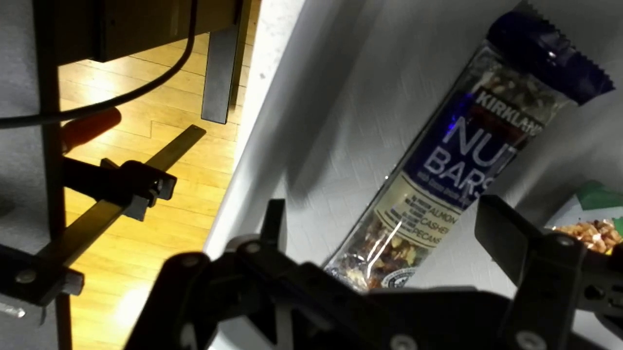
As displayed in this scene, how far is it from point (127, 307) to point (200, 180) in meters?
0.709

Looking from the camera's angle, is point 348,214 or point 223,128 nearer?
point 348,214

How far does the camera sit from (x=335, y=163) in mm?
164

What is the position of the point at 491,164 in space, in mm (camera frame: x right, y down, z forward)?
(69, -3, 140)

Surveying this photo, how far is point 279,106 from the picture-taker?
13.9 cm

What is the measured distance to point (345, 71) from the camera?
0.479ft

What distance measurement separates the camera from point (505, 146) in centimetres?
13.7

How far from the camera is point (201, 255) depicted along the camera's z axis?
10.8cm

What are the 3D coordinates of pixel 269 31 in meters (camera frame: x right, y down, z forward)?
(-0.018, -0.056, 0.142)

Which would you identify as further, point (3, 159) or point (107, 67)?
point (107, 67)

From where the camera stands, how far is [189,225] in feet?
4.210

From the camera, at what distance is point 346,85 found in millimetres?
148

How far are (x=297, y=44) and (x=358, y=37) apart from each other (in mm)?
27

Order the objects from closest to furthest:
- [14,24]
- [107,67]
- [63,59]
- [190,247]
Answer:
[14,24] → [63,59] → [107,67] → [190,247]

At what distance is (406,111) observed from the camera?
0.500 ft

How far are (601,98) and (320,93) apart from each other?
11.6 cm

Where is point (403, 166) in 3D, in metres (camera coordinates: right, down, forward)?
(0.039, -0.002, 0.154)

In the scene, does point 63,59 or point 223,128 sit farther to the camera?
point 223,128

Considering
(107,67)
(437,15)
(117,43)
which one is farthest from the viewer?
(107,67)

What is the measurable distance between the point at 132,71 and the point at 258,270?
1.146m

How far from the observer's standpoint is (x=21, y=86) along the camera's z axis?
0.558 ft

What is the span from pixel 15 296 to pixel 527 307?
0.213m

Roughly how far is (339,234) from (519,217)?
8.2 cm
